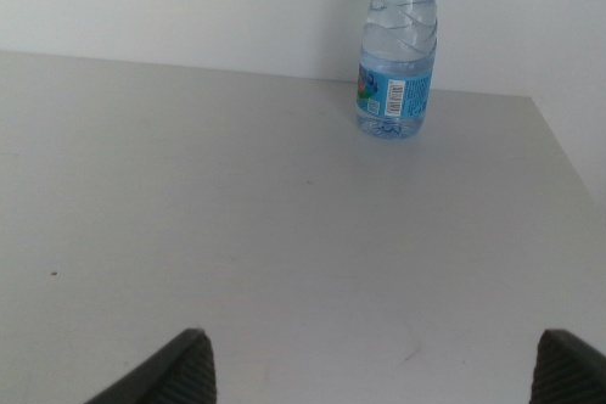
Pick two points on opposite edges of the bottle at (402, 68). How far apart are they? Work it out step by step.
Physical size: about 6.2 cm
Opposite edges: (360, 65), (431, 71)
Size in pixels = sqrt((431 - 360)^2 + (71 - 65)^2) = 71 px
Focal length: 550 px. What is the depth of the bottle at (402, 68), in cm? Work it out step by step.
Depth = focal length * physical size / size in pixels = 550 * 6.2 / 71 = 48.0 cm
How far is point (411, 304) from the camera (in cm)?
34.7
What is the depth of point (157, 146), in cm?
47.8
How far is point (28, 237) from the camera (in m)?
0.366
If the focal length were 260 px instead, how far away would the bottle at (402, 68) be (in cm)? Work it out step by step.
Depth = focal length * physical size / size in pixels = 260 * 6.2 / 71 = 22.7 cm
